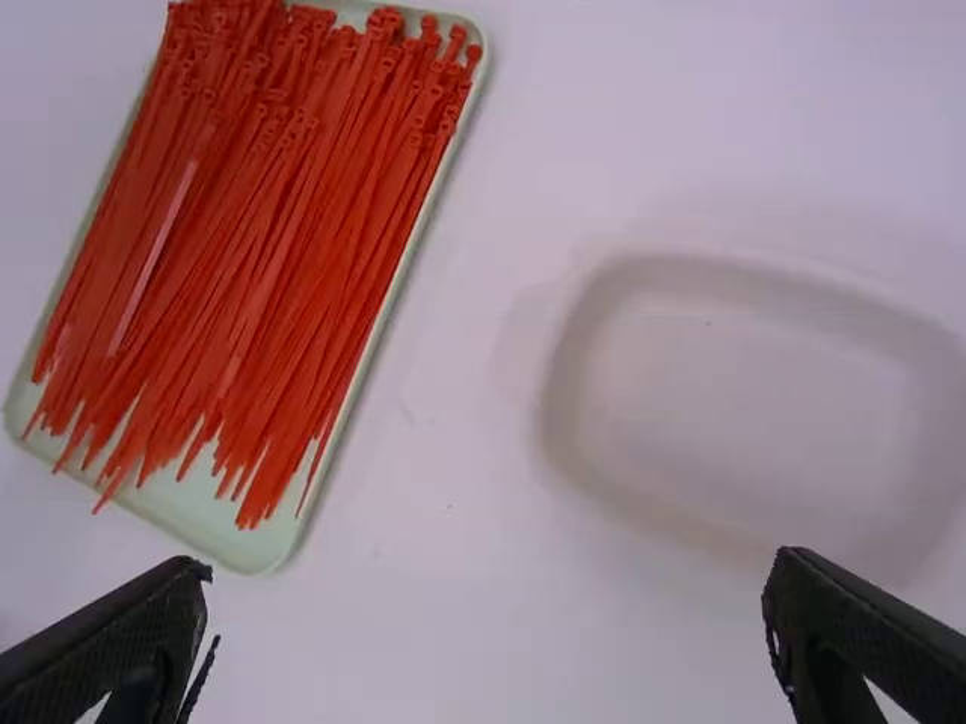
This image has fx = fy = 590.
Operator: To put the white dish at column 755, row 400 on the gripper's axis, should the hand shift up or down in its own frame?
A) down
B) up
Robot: A
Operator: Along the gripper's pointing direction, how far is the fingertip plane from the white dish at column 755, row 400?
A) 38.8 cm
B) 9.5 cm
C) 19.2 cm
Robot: C
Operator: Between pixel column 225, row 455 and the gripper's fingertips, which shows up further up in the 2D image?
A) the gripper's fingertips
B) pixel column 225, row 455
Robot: B
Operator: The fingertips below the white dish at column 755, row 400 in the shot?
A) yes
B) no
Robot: A
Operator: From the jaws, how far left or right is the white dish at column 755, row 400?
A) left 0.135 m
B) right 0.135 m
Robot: B
